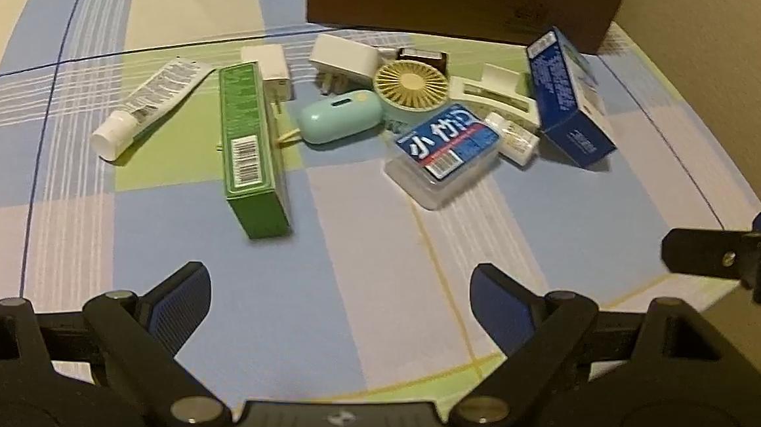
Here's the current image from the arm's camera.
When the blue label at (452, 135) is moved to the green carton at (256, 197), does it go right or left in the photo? left
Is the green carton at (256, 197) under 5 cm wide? yes
